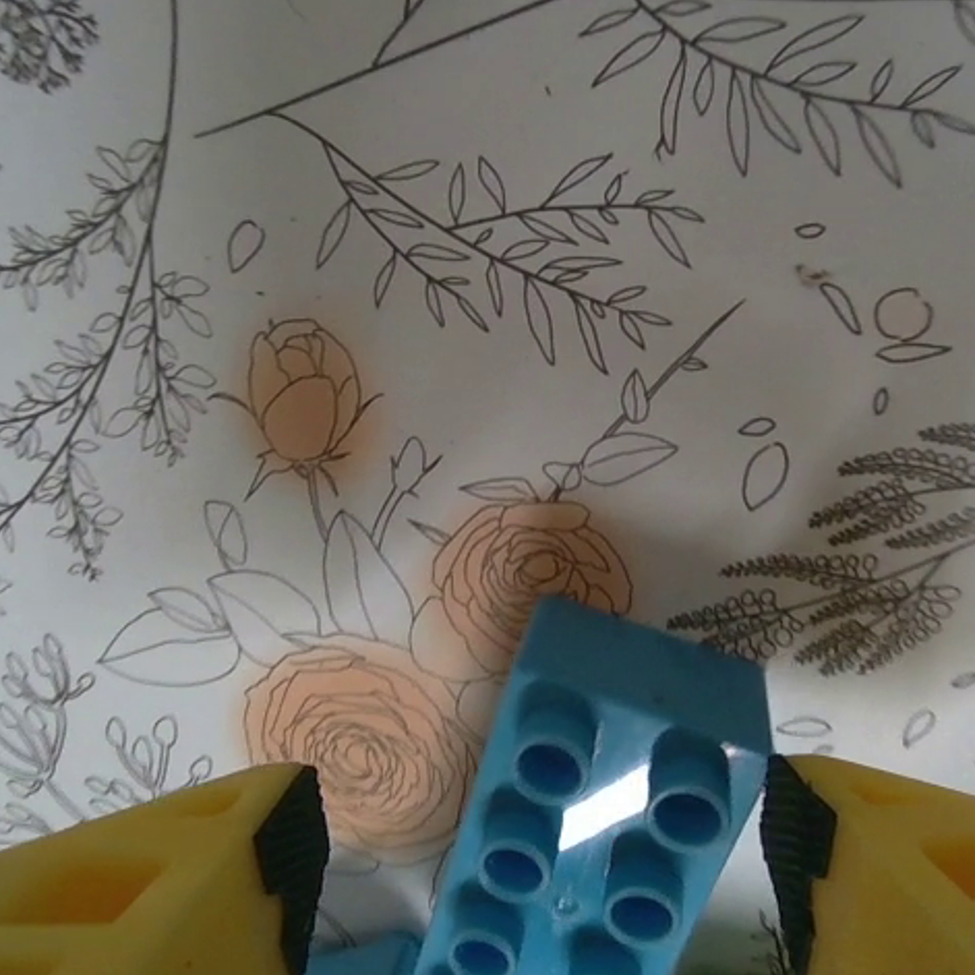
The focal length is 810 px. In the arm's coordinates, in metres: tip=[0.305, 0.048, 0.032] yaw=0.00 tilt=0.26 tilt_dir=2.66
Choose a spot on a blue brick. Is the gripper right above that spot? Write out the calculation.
Blue brick: at (601, 810)
Where the gripper would land: (544, 795)
Gap right in the picture ≈ 0.006 m
Gap up in the picture ≈ -0.003 m
Picture right, in the arm's axes = (cos(yaw), sin(yaw)) = (cos(0.00), sin(0.00)) = (1.000, 0.000)
Picture up, in the arm's axes = (-sin(yaw), cos(yaw)) = (0.000, 1.000)
Move = gap right · picture right + gap up · picture up = 0.006 · (1.000, 0.000) + (-0.003) · (0.000, 1.000) = (0.006, -0.003) m
New position = tip + move = (0.305, 0.048) + (0.006, -0.003) = (0.311, 0.045) m
Distance to move = √(0.006² + (-0.003)²) = 0.007 m
Lined up (within 0.02 m)? 0.007 < 0.02, so yes
